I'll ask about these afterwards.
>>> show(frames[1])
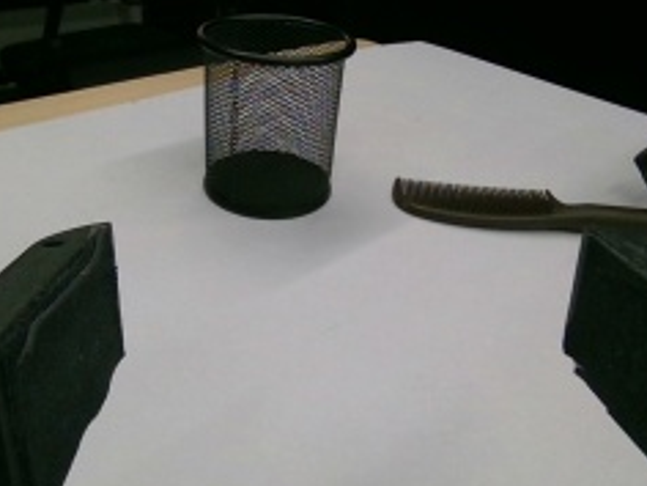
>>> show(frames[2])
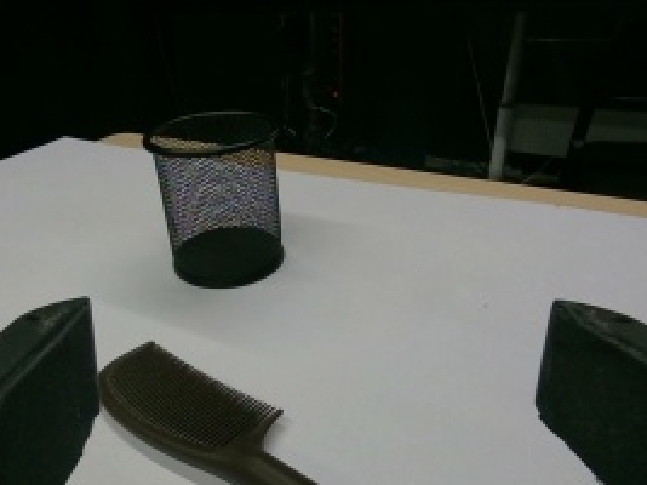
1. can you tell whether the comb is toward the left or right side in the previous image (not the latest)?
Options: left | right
right
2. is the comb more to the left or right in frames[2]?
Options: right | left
left
